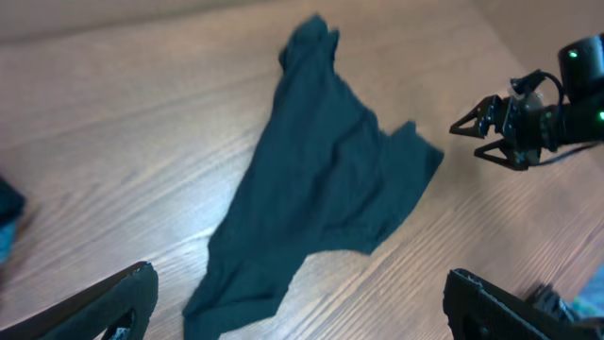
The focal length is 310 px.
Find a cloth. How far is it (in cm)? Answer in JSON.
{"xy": [336, 178], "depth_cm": 51.8}
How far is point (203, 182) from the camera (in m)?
0.454
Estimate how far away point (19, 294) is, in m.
0.346
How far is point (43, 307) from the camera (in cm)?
34.8
